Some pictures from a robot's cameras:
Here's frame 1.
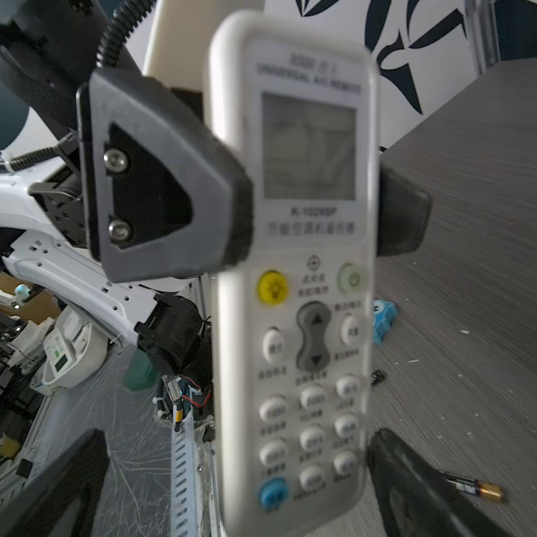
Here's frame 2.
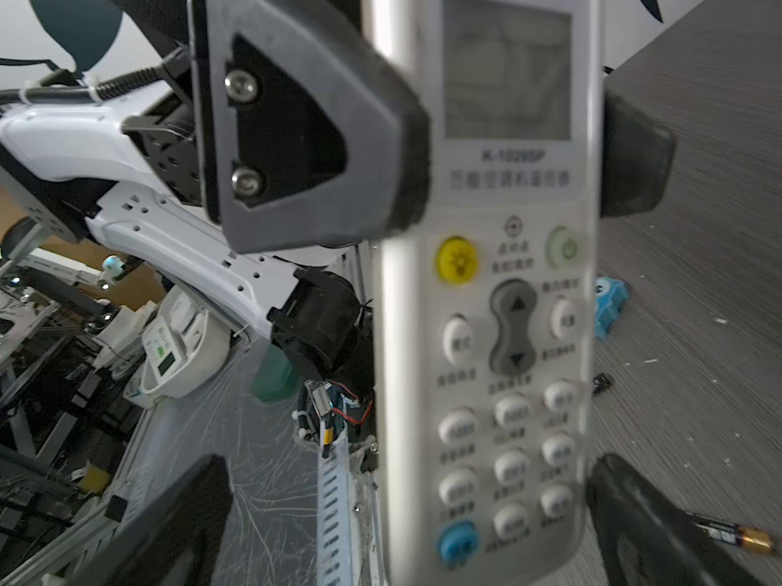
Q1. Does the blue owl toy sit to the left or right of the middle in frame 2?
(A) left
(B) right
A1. B

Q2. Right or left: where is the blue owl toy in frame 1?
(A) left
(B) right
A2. B

